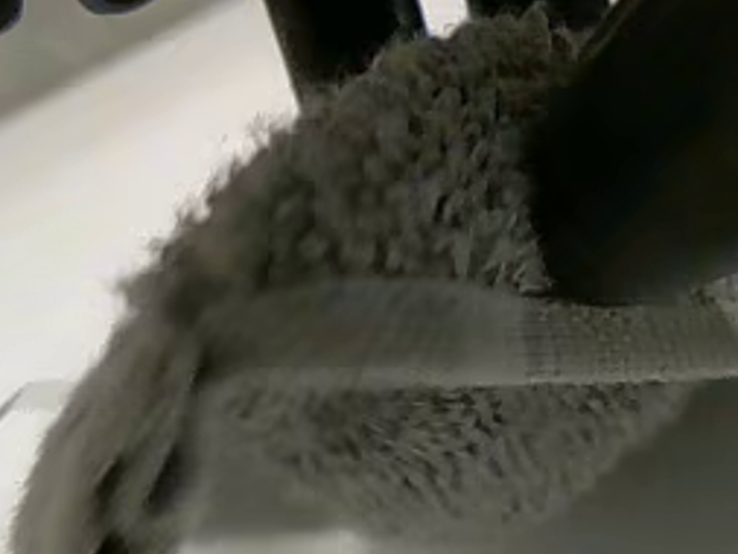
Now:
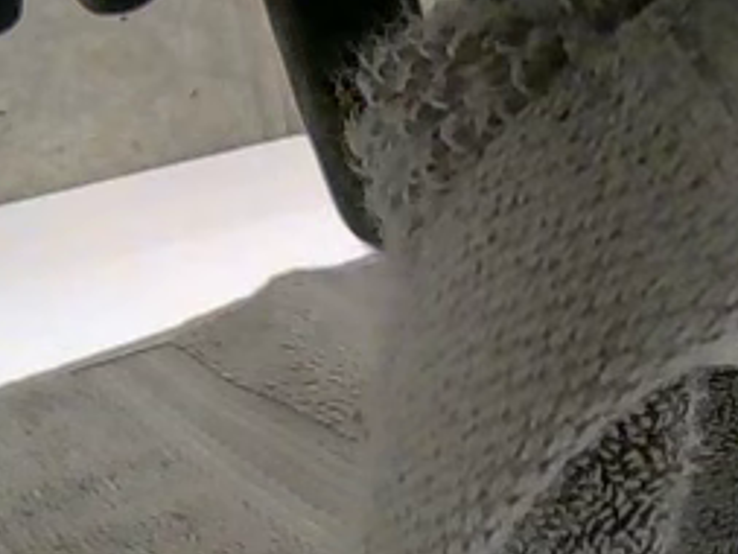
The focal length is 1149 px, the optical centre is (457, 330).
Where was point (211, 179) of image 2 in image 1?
out of view
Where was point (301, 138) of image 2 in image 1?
[16, 119]
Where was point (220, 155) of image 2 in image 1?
out of view
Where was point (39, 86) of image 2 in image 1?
out of view
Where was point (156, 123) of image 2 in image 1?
out of view
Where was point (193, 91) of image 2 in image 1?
out of view
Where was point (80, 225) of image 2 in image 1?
out of view
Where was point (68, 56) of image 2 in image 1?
out of view
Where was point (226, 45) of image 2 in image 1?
out of view
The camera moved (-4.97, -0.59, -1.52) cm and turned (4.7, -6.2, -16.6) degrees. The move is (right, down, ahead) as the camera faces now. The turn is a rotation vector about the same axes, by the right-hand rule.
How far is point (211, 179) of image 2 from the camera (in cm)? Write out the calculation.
Match in image 1: out of view, so can't triangulate
Depth by eye: about 64.7 cm
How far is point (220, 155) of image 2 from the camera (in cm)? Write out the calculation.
Match in image 1: out of view, so can't triangulate
Depth by eye: about 69.0 cm
